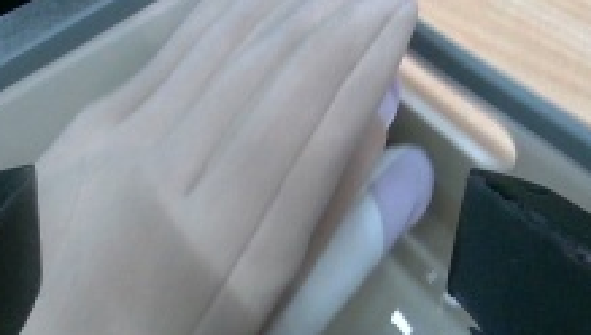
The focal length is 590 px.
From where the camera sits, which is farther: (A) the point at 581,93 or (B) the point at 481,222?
(A) the point at 581,93

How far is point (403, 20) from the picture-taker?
17.5 cm

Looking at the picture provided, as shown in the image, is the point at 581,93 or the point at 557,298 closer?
the point at 557,298

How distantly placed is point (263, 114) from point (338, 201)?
0.034 meters

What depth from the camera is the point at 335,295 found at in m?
0.173

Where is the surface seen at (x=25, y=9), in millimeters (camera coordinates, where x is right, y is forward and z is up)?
(-585, 1201, 346)

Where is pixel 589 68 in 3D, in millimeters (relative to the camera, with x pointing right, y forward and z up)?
(134, 302, 46)

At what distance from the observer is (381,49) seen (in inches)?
6.73

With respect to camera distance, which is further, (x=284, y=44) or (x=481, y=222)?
(x=284, y=44)

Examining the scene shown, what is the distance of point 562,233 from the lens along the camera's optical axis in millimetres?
80

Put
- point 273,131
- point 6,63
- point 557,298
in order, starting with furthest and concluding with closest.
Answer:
point 6,63
point 273,131
point 557,298

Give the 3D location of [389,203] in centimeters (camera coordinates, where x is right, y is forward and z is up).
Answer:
(2.7, 18.4, -1.1)

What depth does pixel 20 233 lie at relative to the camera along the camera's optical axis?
0.264 ft

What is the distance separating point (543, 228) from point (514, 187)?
0.040 ft

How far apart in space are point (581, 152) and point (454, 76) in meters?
0.043

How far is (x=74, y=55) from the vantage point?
0.225 meters

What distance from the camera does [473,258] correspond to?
9.6 cm

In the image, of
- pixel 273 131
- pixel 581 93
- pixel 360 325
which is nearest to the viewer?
pixel 273 131

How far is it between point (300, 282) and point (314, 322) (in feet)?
0.040

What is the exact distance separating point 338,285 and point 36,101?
0.141 meters

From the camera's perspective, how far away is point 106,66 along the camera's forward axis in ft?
0.768

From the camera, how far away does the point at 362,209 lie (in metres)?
0.180
